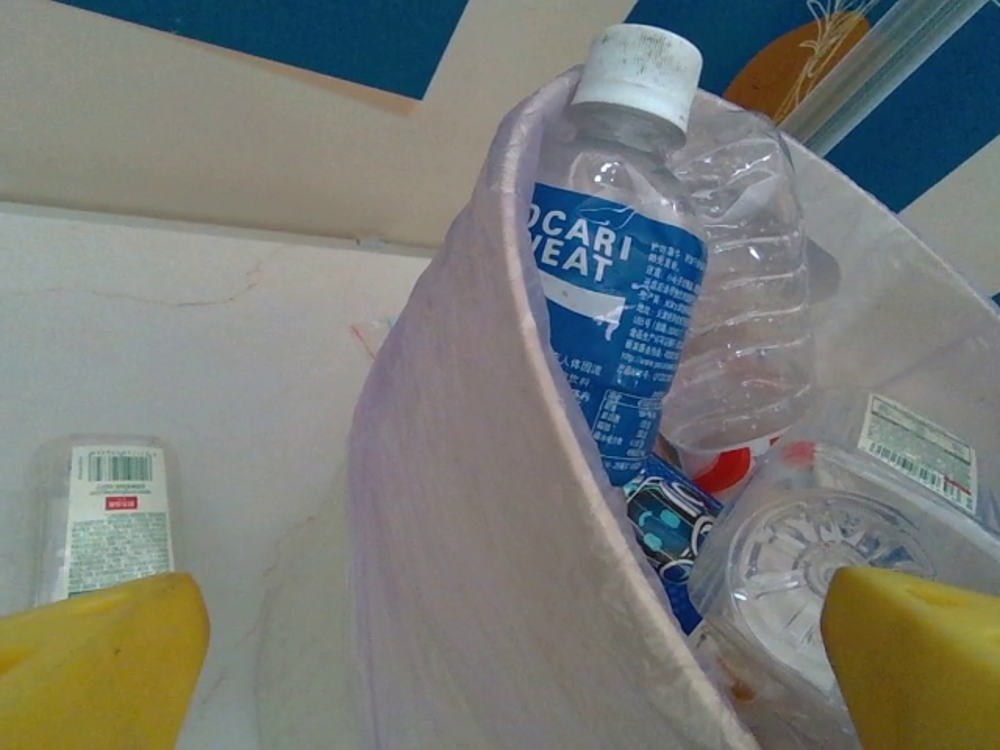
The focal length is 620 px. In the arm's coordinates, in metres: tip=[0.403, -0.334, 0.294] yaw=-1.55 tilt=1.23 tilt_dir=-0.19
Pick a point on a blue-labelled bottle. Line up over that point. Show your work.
Blue-labelled bottle: pixel (617, 297)
Spot straight below the gripper: (511, 602)
Gap right in the picture ≈ 0.026 m
Gap up in the picture ≈ 0.074 m
Picture right, in the arm's axes = (cos(yaw), sin(yaw)) = (cos(-1.55), sin(-1.55)) = (0.021, -1.000)
Picture up, in the arm's axes = (-sin(yaw), cos(yaw)) = (1.000, 0.021)
Move = gap right · picture right + gap up · picture up = 0.026 · (0.021, -1.000) + 0.074 · (1.000, 0.021) = (0.075, -0.024) m
Goal = tip + move = (0.403, -0.334) + (0.075, -0.024) = (0.478, -0.358) m
Distance to move = √(0.075² + (-0.024)²) = 0.079 m
Lined up to begin with (within 0.02 m)? 0.079 ≥ 0.02, so no
